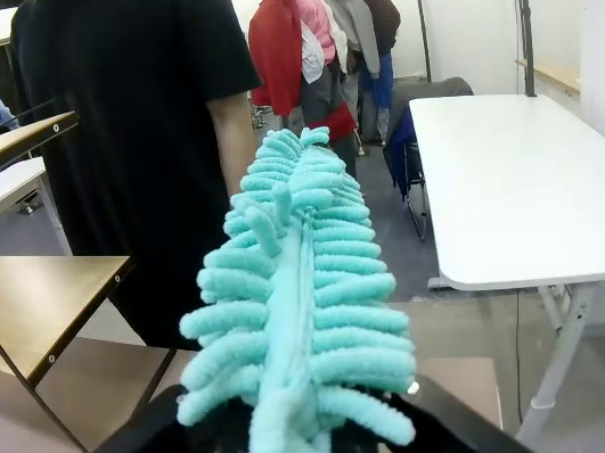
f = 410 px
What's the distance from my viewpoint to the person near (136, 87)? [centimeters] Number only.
55.9
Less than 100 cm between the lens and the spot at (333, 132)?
no
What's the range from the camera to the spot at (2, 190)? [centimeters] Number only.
159.2
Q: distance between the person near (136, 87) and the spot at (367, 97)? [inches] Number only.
112.7
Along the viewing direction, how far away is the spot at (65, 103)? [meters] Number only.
0.571
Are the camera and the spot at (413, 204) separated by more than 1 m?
yes
